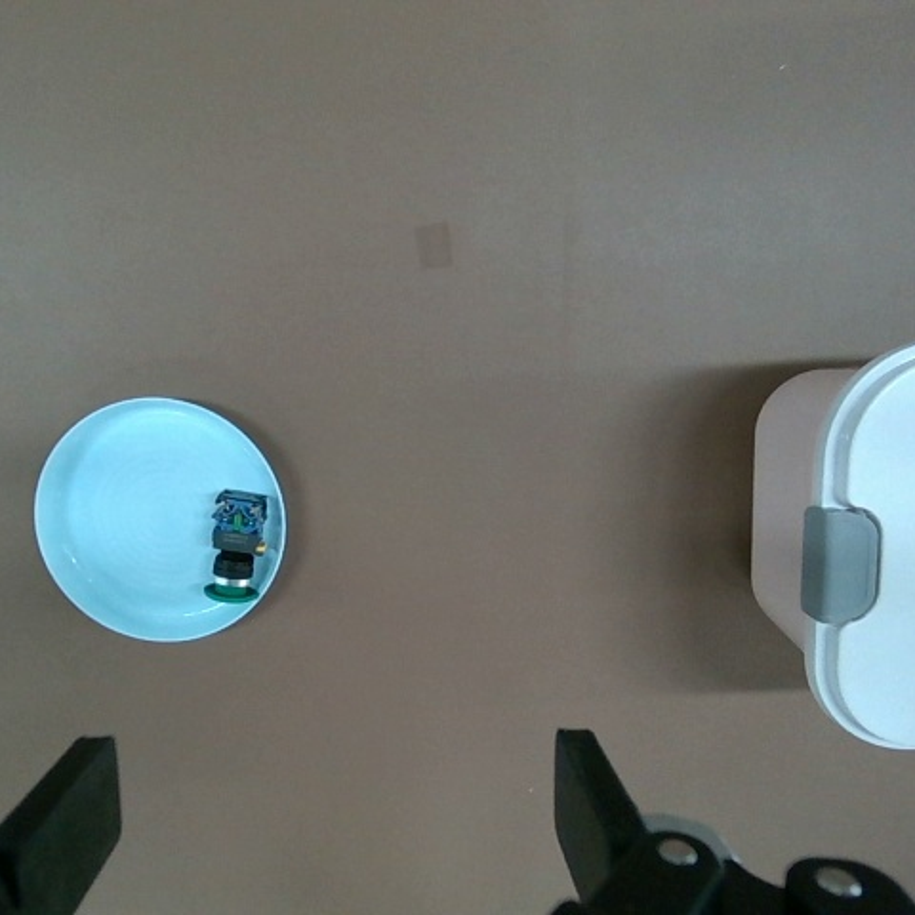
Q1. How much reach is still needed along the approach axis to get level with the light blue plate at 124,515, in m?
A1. Close to 0.392 m.

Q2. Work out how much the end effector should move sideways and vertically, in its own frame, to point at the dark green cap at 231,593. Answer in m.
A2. Move the gripper 0.104 m left and 0.064 m down.

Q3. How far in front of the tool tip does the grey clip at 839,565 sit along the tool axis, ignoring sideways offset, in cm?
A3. 23.7 cm ahead.

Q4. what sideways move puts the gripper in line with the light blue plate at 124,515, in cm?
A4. It comes to 18.8 cm left.

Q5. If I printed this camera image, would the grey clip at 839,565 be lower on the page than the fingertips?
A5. No.

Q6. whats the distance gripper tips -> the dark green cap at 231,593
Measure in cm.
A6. 39.1 cm, roughly.

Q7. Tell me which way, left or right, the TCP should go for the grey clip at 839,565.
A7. Right, as far as I can tell.

